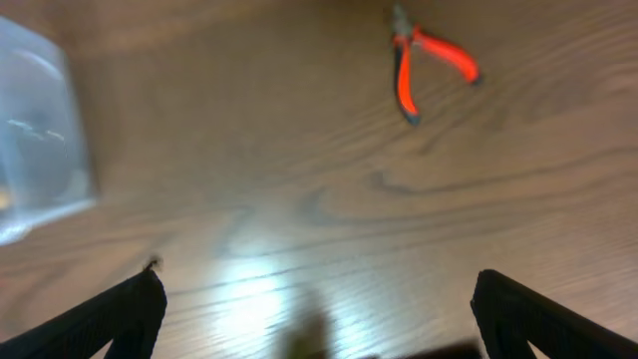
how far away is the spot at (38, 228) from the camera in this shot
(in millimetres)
It's roughly 325 millimetres from the lens.

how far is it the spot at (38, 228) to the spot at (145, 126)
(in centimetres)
Approximately 15.4 centimetres.

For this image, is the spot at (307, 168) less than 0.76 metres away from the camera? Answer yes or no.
yes

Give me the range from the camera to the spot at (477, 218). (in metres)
0.320 metres, roughly.

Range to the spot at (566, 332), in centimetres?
It's 6.4 centimetres away.

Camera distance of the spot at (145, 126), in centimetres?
Estimated at 31.4 centimetres.

